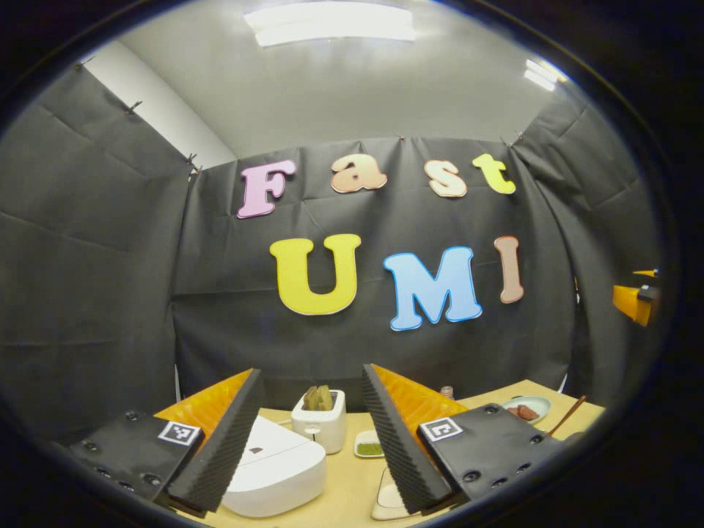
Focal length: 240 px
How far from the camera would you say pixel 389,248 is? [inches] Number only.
35.2
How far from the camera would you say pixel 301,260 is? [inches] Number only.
34.2
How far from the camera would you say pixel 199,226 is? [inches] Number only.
37.5
